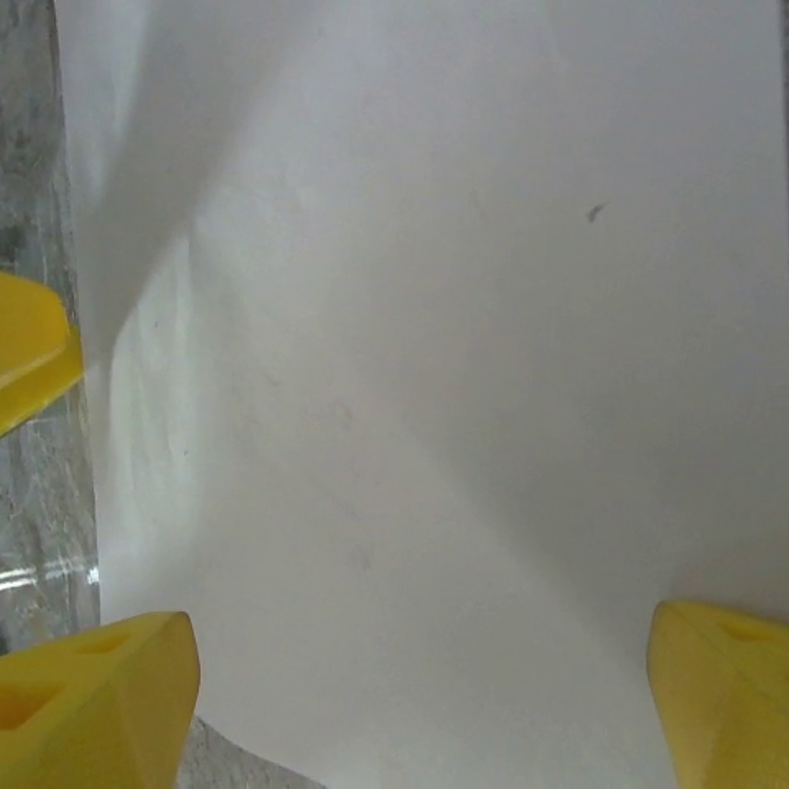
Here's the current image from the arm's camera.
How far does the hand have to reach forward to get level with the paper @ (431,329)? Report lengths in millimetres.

About 47 millimetres

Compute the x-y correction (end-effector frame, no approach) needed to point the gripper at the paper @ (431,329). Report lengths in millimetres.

Right 2 millimetres; up 31 millimetres

